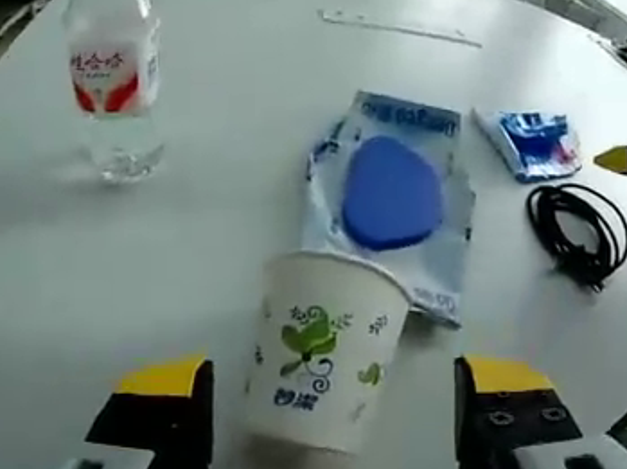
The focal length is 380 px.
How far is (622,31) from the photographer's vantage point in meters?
1.623

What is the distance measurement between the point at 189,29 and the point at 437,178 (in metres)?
0.340

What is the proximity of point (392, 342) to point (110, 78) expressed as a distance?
19.4 cm

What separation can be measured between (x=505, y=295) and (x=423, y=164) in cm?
12.4

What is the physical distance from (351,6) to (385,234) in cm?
47.1

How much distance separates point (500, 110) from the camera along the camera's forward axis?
0.411 metres

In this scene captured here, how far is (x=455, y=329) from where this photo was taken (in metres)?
0.205

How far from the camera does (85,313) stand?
0.183 meters

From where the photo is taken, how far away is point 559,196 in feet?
1.027

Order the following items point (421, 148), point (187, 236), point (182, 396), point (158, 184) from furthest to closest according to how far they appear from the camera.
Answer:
1. point (421, 148)
2. point (158, 184)
3. point (187, 236)
4. point (182, 396)

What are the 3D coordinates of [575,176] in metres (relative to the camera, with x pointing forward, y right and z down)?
(0.360, 0.303, -0.060)

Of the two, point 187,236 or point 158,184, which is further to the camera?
point 158,184

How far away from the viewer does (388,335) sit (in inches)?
6.19

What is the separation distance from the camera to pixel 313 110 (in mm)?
331

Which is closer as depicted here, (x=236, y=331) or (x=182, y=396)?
(x=182, y=396)

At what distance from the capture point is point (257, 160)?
27.8 centimetres

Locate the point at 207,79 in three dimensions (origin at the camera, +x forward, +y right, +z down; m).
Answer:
(0.333, -0.104, -0.146)

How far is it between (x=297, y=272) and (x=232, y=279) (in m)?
0.070

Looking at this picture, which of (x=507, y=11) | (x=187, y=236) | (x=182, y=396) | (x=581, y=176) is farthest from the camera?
(x=507, y=11)

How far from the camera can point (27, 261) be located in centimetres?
19.0

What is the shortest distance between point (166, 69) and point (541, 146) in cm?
40.8

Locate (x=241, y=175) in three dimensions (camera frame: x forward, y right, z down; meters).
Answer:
(0.267, -0.052, -0.042)

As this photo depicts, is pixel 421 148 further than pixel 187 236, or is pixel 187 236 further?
pixel 421 148
